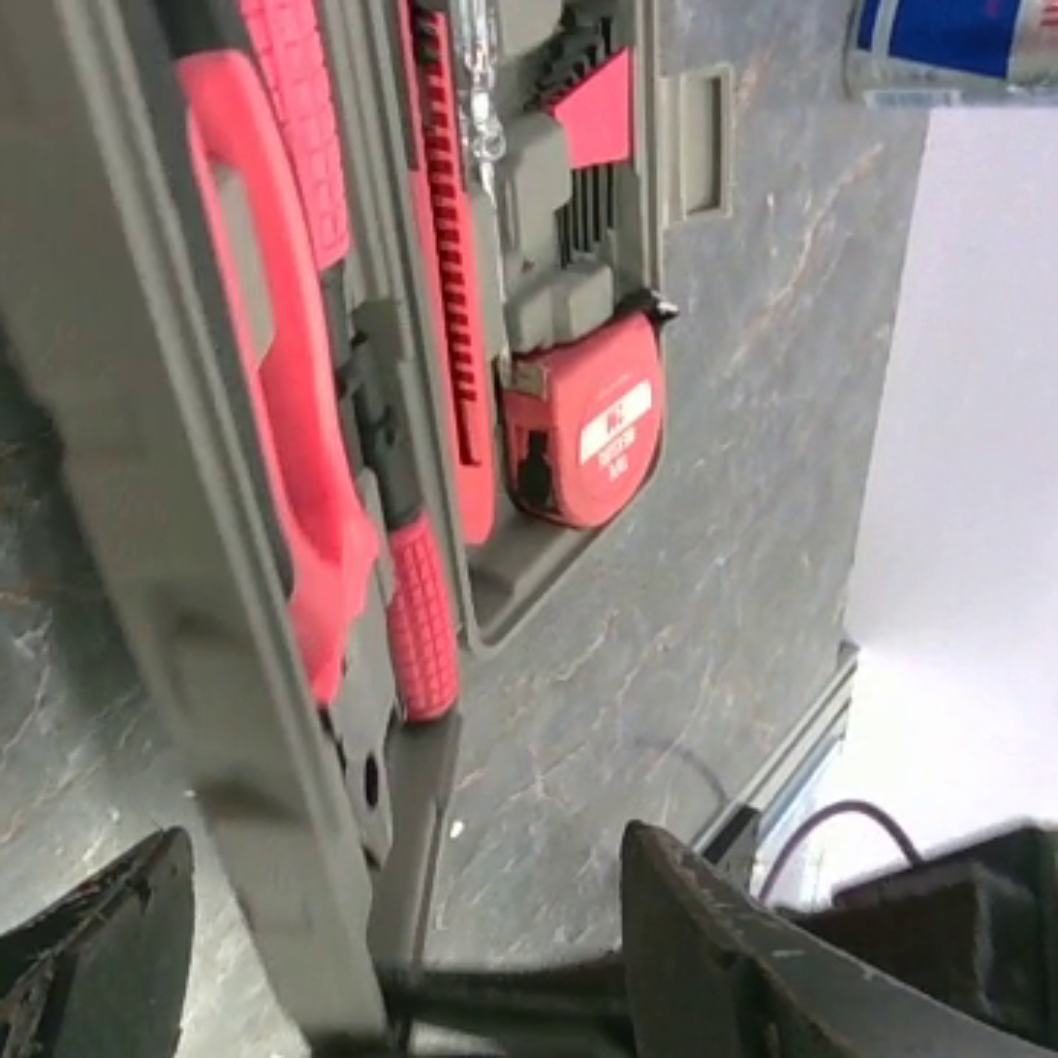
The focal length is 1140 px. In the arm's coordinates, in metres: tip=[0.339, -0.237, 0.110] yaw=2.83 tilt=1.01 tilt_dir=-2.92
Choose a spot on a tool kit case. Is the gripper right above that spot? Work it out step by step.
Tool kit case: pixel (321, 254)
Where the gripper would land: (187, 768)
Offset right in the picture ~ 0.048 m
Offset up in the picture ~ 0.070 m
Picture right, in the arm's axes = (cos(yaw), sin(yaw)) = (cos(2.83), sin(2.83)) = (-0.952, 0.307)
Picture up, in the arm's axes = (-sin(yaw), cos(yaw)) = (-0.307, -0.952)
Move = offset right * picture right + offset up * picture up = 0.048 * (-0.952, 0.307) + 0.070 * (-0.307, -0.952) = (-0.067, -0.052) m
New position = tip + move = (0.339, -0.237) + (-0.067, -0.052) = (0.272, -0.289) m
Length of the move = sqrt((-0.067)**2 + (-0.052)**2) = 0.085 m
Lined up (within 0.02 m)? 0.085 >= 0.02, so no
